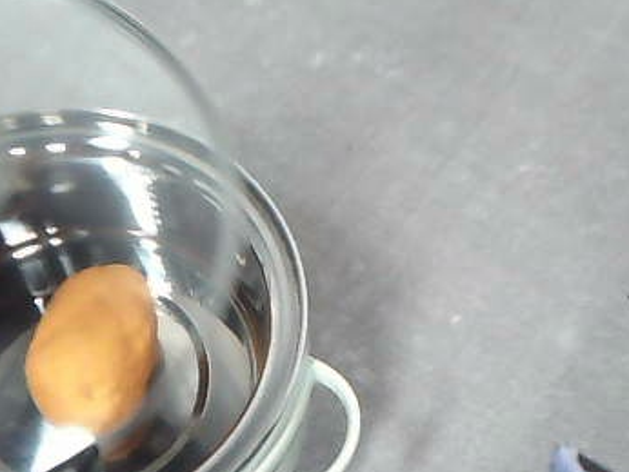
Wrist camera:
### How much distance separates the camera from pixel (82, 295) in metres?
About 0.42 metres

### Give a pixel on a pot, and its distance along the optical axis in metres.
(289, 302), 0.39 metres

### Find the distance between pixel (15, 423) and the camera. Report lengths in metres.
About 0.45 metres

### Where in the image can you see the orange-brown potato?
(95, 351)

